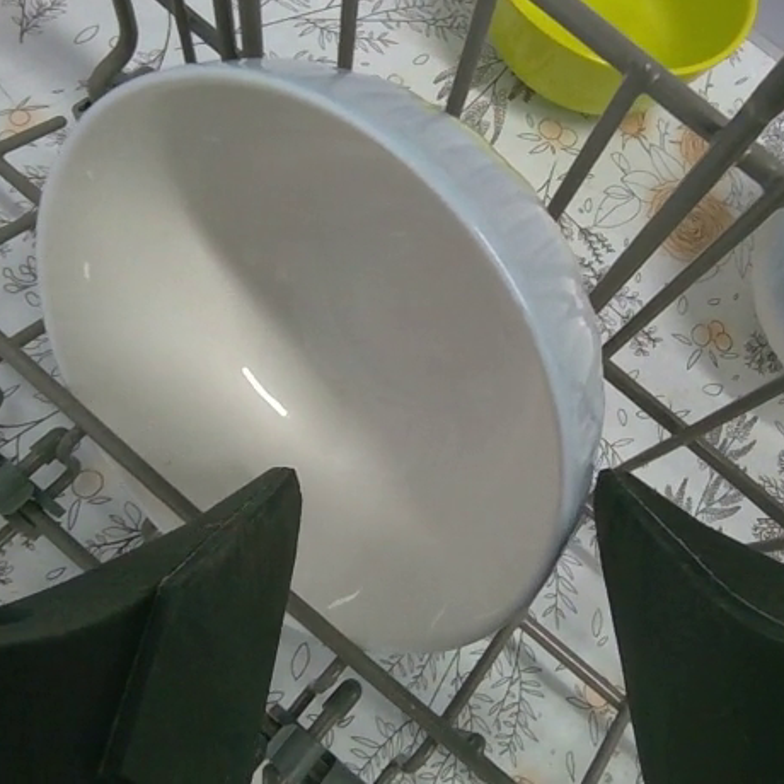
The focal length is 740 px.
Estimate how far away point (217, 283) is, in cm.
16.1
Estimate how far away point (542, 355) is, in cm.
10.7
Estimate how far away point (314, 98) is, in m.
0.105
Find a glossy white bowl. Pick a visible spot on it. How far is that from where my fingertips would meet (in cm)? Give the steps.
Where the fingertips would meet: at (451, 475), depth ≈ 14.9 cm
Glossy white bowl: at (316, 302), depth ≈ 15.9 cm
Forward = object depth − fingertip depth = 15.9 − 14.9 = 1.0 cm
Right of the fingertips ≈ -2.9 cm
Down from the fingertips ≈ -3.6 cm
Total distance = √(forward² + right² + down²) = √(1.0² + (-2.9)² + (-3.6)²) = 4.7 cm
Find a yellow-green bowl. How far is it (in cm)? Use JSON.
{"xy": [682, 9], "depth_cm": 31.7}
